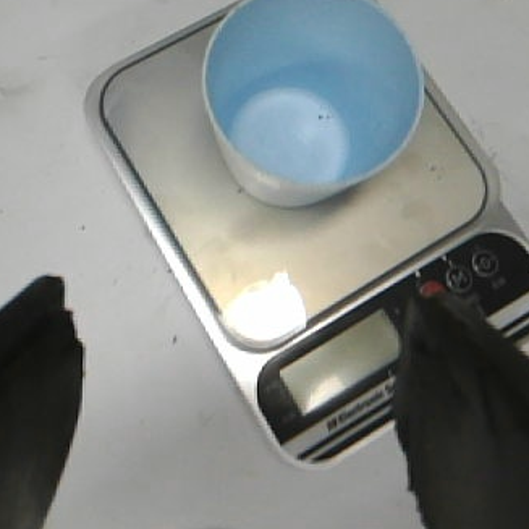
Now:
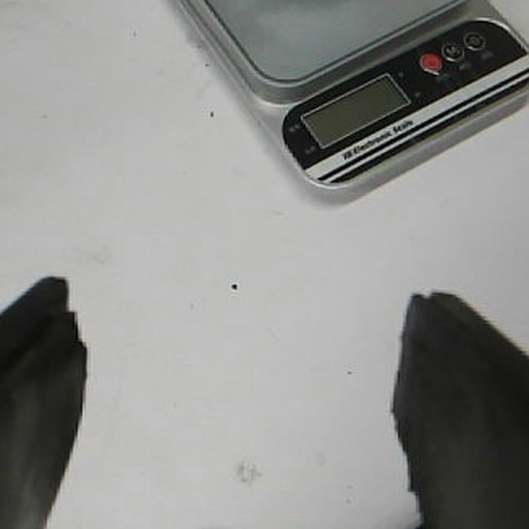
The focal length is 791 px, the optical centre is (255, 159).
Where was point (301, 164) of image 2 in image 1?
[277, 435]
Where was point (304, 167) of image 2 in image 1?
[281, 440]
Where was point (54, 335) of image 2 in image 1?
on the gripper
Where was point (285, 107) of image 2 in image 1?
[260, 358]
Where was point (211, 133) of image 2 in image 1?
[172, 371]
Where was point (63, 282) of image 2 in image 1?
on the gripper
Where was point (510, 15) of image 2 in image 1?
[527, 201]
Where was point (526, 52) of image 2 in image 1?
out of view
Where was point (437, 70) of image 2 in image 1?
hidden
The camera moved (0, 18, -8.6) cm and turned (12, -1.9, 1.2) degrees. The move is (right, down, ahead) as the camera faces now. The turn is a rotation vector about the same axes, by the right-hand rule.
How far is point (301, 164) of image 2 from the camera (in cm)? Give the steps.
Match in image 1: (277, 435)
Lens distortion: small
With the camera's turn undone = (277, 435) rotated by (-12, 1.9, -1.2) degrees = (315, 639)
Disparity in y = 639 - 164 = 475 px
Pixels from centre = 639 - 159 = 480 px
Depth = (focal length * move down - pixels from centre * move ahead) / disparity = (791 * 18 - 480 * (-8.6)) / 475 = (14238 - (-4128)) / 475 = 18366 / 475 = 38.7 cm
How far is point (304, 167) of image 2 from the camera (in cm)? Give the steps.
Match in image 1: (281, 440)
Lens distortion: small
With the camera's turn undone = (281, 440) rotated by (-12, 1.9, -1.2) degrees = (320, 645)
Disparity in y = 645 - 167 = 478 px
Pixels from centre = 645 - 159 = 486 px
Depth = (focal length * move down - pixels from centre * move ahead) / disparity = (791 * 18 - 486 * (-8.6)) / 478 = (14238 - (-4179.6)) / 478 = 18417.6 / 478 = 38.5 cm
